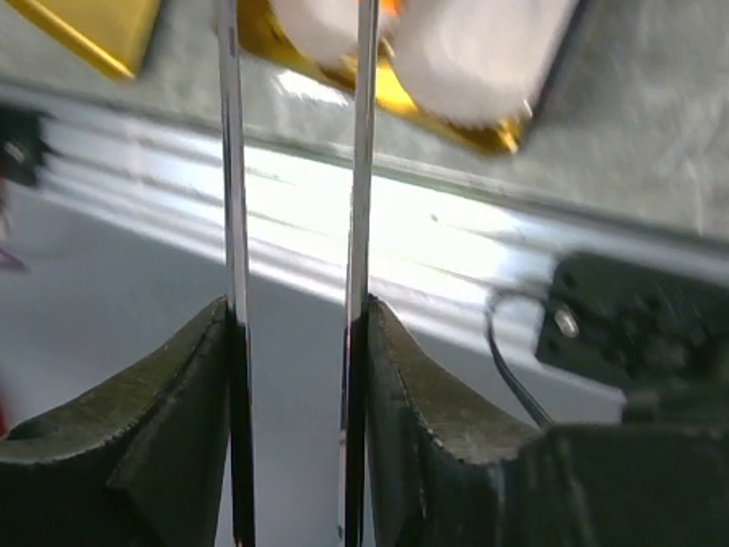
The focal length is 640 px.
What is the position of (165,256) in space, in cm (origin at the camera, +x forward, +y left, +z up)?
(48.4, 15.4, 1.3)

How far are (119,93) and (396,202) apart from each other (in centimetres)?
22.6

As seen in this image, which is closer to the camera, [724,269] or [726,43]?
[726,43]

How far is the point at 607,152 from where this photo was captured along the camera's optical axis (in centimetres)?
31.2

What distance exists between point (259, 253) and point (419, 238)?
0.121 metres

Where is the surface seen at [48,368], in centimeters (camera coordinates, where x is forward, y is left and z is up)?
(62.5, 31.8, -9.6)

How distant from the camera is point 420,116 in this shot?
32.1cm

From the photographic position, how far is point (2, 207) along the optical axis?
564 millimetres

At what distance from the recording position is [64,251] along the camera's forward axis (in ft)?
1.780

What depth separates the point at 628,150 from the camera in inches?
12.11

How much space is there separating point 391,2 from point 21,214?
1.345 feet

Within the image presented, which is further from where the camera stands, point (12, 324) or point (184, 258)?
point (12, 324)

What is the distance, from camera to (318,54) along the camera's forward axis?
34.1 centimetres

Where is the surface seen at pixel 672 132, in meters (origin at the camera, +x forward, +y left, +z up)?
(0.296, -0.140, 0.064)

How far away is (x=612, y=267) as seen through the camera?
13.02 inches

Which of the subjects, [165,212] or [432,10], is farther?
[165,212]

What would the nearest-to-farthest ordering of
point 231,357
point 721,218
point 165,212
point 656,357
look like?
point 231,357 → point 721,218 → point 656,357 → point 165,212

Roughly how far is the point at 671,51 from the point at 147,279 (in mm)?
393

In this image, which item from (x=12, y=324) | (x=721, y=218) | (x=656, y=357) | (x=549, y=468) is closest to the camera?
(x=549, y=468)

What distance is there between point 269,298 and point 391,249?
10.8cm

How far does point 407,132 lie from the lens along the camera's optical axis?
1.165 ft

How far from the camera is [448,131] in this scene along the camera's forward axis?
0.311 meters
